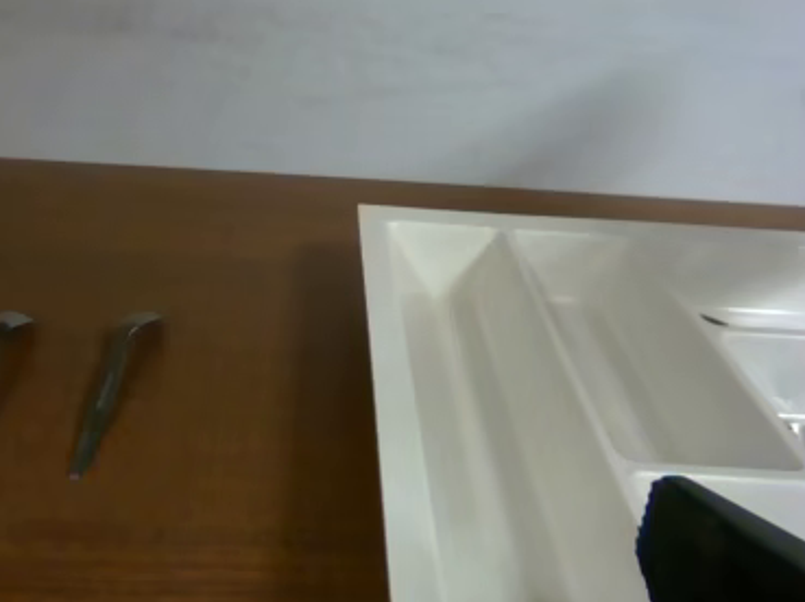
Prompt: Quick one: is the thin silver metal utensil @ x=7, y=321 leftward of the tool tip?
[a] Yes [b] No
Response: a

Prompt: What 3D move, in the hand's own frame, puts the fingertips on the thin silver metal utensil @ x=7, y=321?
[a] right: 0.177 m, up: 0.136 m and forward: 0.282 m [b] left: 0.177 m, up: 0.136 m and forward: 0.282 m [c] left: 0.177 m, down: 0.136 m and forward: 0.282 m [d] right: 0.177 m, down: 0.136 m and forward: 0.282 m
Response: c

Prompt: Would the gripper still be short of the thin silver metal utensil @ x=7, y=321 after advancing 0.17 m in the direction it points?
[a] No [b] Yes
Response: b

